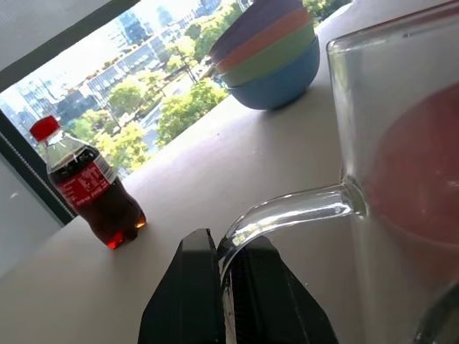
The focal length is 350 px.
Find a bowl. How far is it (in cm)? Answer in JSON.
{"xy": [277, 89], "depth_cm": 42.7}
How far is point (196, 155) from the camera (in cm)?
47.6
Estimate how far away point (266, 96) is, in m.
0.44
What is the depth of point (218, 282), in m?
0.07
